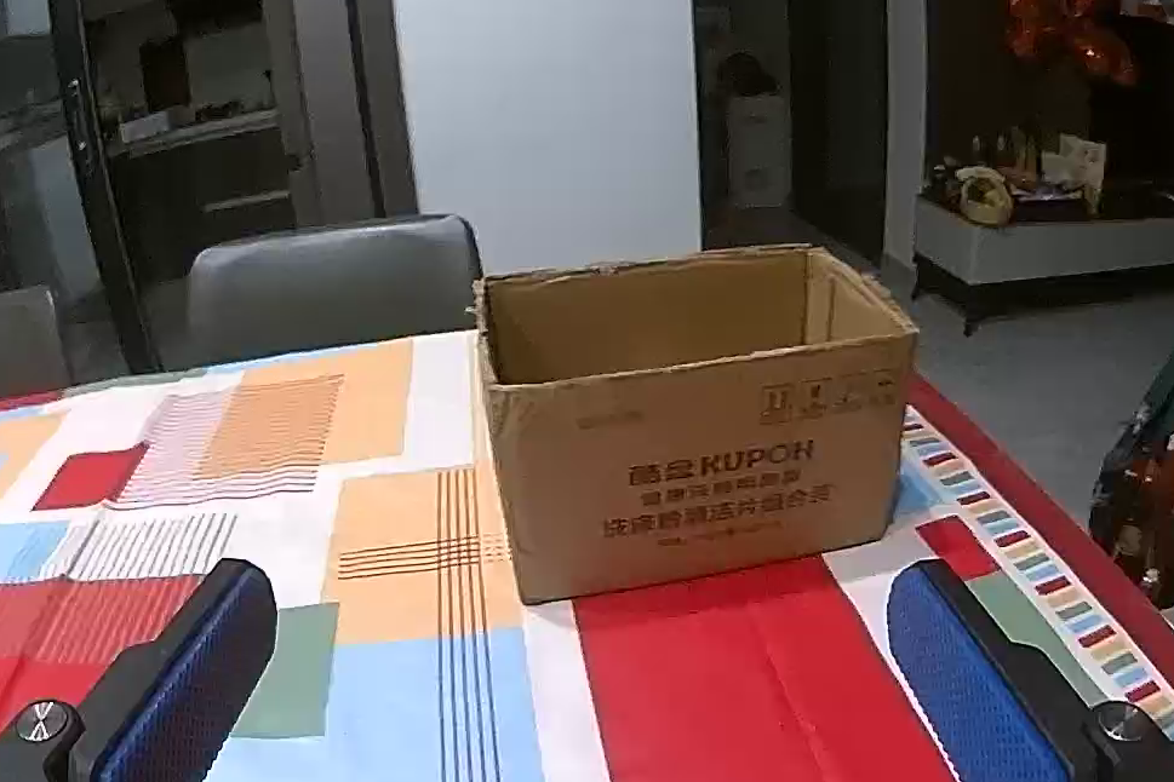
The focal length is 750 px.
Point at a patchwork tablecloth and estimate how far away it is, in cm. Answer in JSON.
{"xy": [397, 742], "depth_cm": 33.1}
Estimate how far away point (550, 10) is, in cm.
136.1
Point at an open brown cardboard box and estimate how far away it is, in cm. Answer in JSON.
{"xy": [700, 488], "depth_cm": 39.5}
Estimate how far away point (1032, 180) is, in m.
2.237
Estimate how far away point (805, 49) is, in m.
3.239
